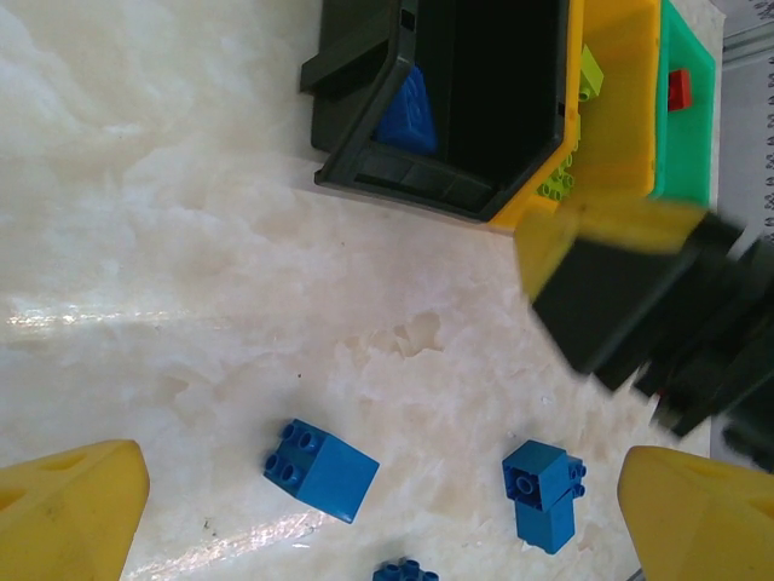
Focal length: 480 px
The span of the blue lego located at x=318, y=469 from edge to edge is 3.0 centimetres.
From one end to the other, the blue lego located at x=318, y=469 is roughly 4.7 centimetres.
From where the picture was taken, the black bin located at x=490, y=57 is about 28.6 centimetres away.
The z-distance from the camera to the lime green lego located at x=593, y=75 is 33.0 centimetres.
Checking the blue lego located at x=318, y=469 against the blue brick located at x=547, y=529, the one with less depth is the blue lego.
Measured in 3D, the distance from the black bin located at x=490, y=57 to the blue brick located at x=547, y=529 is 32.9 centimetres.
